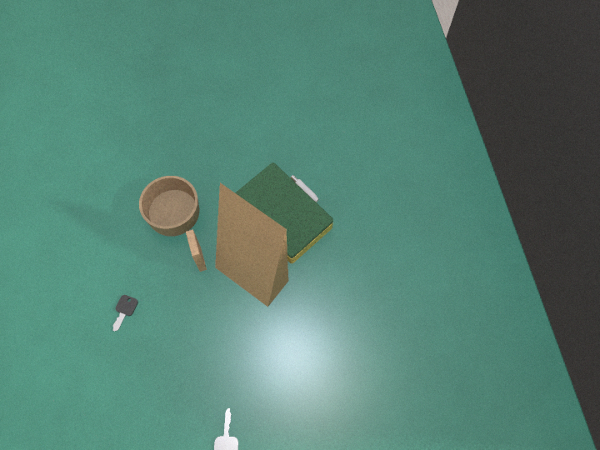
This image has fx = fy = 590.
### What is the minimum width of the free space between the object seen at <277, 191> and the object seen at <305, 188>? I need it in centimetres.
0.5

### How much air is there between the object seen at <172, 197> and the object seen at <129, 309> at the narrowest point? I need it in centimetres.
8.3

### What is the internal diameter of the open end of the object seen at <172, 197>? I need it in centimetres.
6.3

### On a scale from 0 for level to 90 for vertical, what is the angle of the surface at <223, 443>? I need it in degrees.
0

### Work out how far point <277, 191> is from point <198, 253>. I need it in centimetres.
12.9

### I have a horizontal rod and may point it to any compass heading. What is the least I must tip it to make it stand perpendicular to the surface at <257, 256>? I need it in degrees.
14

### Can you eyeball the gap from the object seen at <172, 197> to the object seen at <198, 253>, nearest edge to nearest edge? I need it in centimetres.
2.2

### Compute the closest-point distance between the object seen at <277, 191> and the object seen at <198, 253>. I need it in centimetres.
6.4

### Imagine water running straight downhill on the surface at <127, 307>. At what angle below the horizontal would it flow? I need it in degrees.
0

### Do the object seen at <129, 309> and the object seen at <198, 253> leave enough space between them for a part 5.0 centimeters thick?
yes

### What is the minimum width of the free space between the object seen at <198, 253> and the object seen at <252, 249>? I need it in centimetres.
1.0

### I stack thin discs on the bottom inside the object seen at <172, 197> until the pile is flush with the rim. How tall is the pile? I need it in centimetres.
2.8

